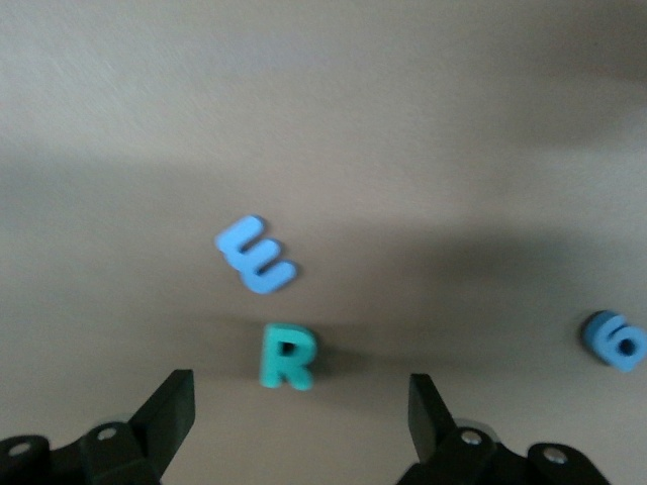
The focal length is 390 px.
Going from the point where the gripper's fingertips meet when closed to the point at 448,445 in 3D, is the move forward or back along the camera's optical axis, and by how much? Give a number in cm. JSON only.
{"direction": "back", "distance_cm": 6.1}

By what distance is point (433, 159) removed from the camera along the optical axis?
7.50 inches

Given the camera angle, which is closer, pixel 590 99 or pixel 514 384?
pixel 590 99

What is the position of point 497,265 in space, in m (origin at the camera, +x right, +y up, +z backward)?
(0.089, -0.010, -0.204)

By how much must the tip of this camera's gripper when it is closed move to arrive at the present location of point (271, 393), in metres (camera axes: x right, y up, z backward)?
(-0.019, -0.017, -0.046)

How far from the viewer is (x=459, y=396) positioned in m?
0.217

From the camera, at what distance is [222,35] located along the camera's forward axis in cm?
17.3

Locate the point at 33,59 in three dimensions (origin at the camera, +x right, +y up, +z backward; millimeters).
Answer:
(-129, 82, -171)

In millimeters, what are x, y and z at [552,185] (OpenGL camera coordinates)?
(114, 31, -197)

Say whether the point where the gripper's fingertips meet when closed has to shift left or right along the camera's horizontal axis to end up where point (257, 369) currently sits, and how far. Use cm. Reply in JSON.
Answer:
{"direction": "left", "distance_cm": 2.6}

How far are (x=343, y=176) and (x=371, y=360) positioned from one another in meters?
0.098

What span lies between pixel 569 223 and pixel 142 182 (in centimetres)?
21.5

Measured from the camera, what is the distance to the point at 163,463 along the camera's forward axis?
12.4cm

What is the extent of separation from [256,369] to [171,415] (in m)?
0.080

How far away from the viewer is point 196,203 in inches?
7.39

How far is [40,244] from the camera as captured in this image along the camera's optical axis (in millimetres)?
187

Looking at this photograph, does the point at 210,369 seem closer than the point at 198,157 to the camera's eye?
No

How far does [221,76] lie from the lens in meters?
0.177

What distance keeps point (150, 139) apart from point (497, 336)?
203 mm

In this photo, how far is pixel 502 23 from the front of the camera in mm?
180

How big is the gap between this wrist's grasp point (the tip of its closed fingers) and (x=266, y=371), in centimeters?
4.1

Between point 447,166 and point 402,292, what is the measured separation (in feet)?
0.221

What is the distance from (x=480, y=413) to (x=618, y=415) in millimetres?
83

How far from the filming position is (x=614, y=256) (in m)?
0.207
